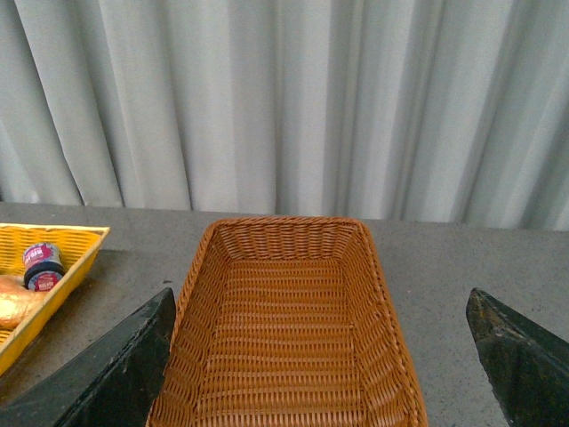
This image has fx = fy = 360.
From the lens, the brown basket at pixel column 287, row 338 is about four hundred twenty millimetres away.
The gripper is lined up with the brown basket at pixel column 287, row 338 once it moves six millimetres to the left and two hundred sixty-five millimetres down.
